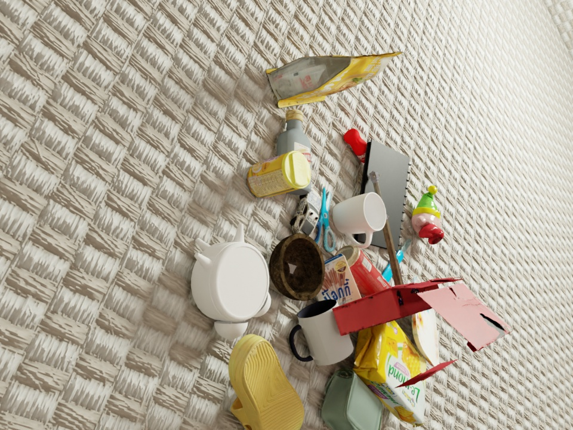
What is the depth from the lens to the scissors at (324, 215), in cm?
112.0
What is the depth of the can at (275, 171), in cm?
97.4
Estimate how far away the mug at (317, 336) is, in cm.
101.6
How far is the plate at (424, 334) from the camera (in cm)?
129.7
